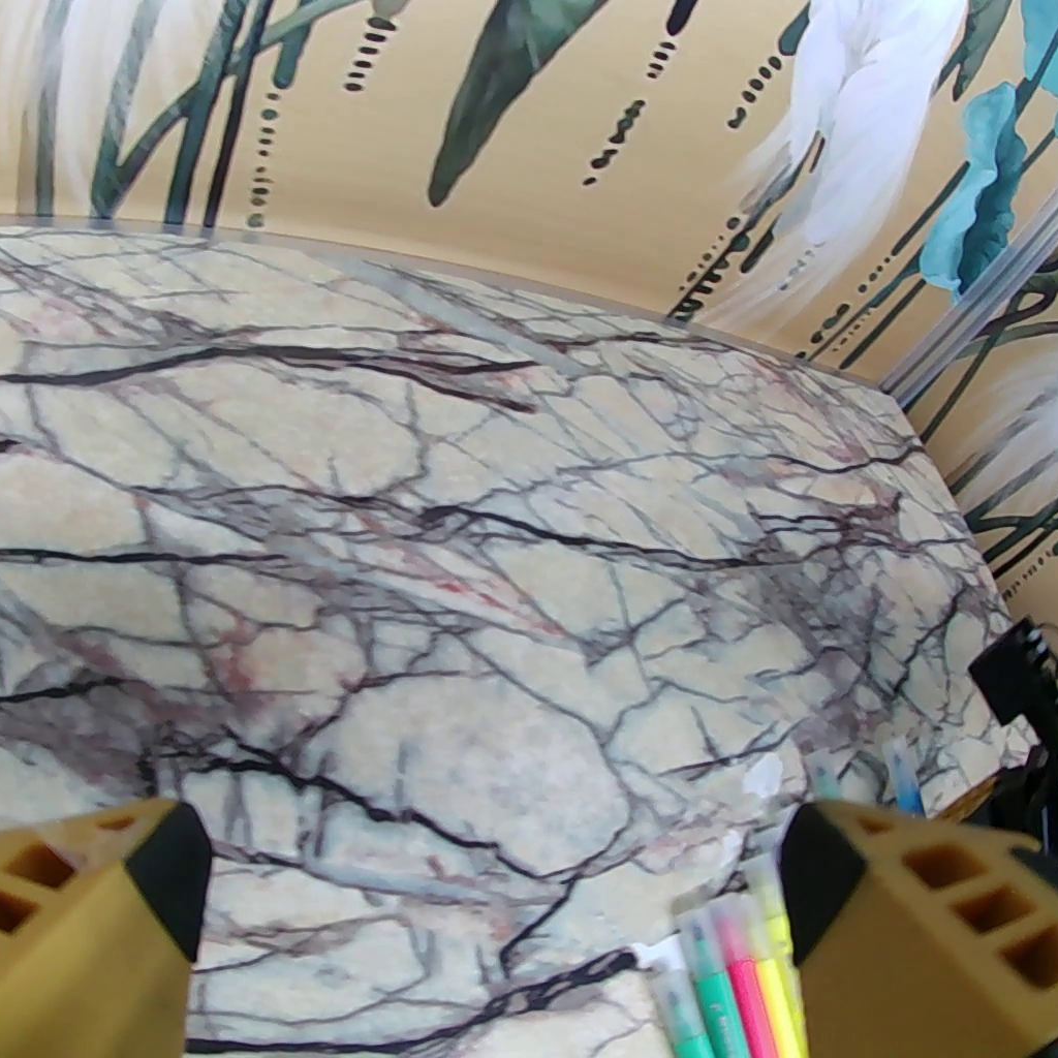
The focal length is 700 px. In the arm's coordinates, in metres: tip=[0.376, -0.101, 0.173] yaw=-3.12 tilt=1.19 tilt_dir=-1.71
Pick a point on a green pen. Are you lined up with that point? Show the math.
Green pen: at (704, 953)
Where the gripper would land, going straight down: (294, 907)
Offset right in the picture ≈ 0.177 m
Offset up in the picture ≈ -0.023 m
Picture right, in the arm's axes = (cos(yaw), sin(yaw)) = (cos(-3.12), sin(-3.12)) = (-1.000, -0.022)
Picture up, in the arm's axes = (-sin(yaw), cos(yaw)) = (0.022, -1.000)
Move = offset right * picture right + offset up * picture up = 0.177 * (-1.000, -0.022) + (-0.023) * (0.022, -1.000) = (-0.178, 0.019) m
Target = tip + move = (0.376, -0.101) + (-0.178, 0.019) = (0.198, -0.082) m
Length of the move = sqrt((-0.178)^2 + 0.019^2) = 0.179 m
Lined up (within 0.02 m)? 0.179 >= 0.02, so no
